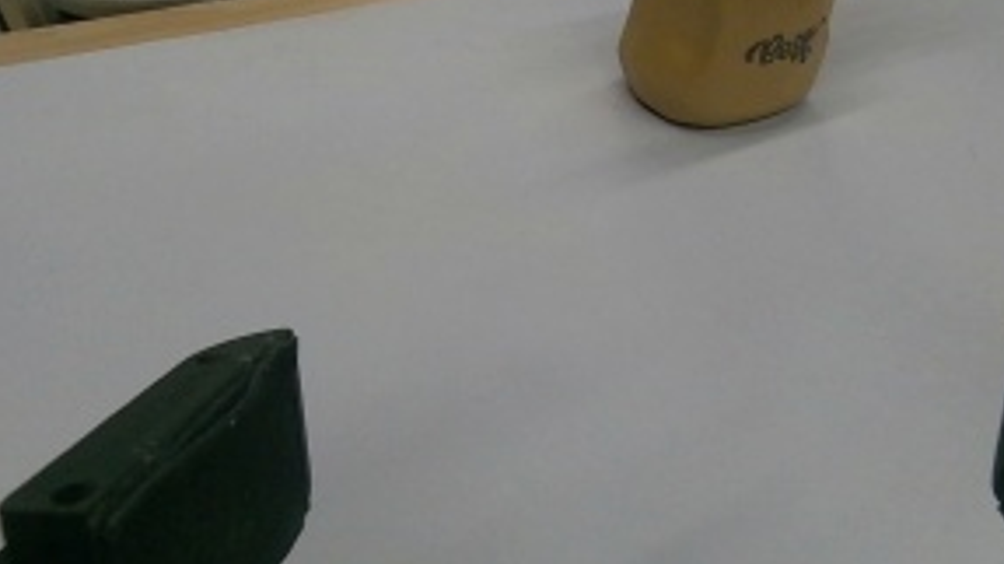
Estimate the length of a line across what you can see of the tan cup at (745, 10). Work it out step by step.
Physical span ≈ 7.6 cm
Edge pixels: (631, 10), (830, 10)
Apparent span = 830 - 631 = 199 px
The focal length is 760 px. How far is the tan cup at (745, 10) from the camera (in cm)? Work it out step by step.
Depth = focal length * physical span / apparent span = 760 * 7.6 / 199 = 29.0 cm
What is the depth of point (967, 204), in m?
0.276
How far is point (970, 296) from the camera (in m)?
0.238
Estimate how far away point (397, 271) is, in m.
0.236
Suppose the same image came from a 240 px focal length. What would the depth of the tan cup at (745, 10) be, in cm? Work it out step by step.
Depth = focal length * physical span / apparent span = 240 * 7.6 / 199 = 9.2 cm
